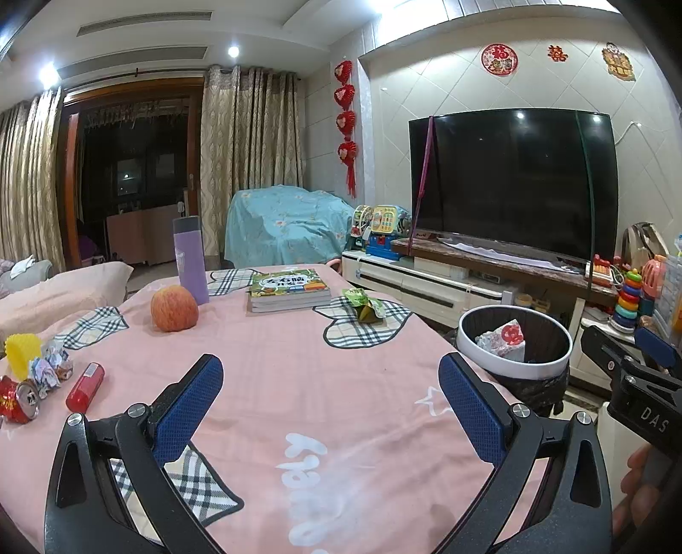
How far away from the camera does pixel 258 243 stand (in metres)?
1.883

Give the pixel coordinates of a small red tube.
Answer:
[85, 387]

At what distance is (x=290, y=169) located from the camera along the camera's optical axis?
2.609m

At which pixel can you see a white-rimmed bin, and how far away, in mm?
[514, 364], 248 mm

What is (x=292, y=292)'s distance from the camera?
51.4cm

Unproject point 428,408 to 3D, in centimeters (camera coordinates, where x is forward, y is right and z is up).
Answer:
(23.8, 10.5, -13.4)

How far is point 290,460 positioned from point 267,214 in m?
1.948

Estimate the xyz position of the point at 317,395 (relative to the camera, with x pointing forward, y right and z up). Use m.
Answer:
(0.274, -0.012, -0.129)

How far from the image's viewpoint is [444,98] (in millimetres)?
1292

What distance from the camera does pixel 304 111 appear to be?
2.500m

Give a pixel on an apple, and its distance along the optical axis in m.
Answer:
(173, 307), 0.402 m

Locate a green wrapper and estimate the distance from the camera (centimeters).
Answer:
(366, 305), 43.1 centimeters

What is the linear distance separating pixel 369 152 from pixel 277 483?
2113 millimetres

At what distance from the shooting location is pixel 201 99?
192.5cm

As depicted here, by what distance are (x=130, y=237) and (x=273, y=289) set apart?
3601 millimetres

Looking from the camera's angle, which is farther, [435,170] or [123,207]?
[123,207]

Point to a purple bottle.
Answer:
(191, 260)

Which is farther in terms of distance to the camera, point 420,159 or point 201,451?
point 420,159

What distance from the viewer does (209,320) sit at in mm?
459

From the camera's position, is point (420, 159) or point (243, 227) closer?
point (420, 159)

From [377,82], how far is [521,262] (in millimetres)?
1744

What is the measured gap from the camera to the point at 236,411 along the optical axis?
24.3 cm

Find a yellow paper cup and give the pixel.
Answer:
[21,349]
